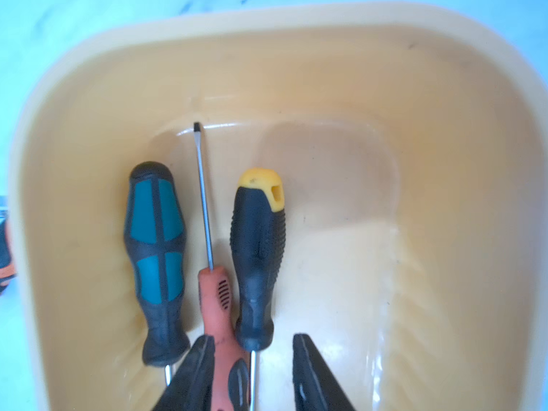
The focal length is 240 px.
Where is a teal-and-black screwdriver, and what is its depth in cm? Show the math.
Pixel: (156, 255)
Edges: (143, 163), (174, 362)
Apparent span = √((174 - 143)² + (362 - 163)²) = 201 px
Real span ≈ 9.9 cm
Depth = focal length · real span / apparent span = 240 · 9.9 / 201 = 11.8 cm
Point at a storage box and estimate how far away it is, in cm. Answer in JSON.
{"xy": [28, 180], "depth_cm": 8.4}
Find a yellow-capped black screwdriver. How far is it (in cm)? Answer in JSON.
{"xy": [256, 255], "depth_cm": 11.0}
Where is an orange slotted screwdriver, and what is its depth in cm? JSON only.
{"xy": [220, 312], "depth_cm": 12.6}
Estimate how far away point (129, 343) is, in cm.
13.2
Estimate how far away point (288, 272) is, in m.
0.136
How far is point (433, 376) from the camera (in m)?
0.104
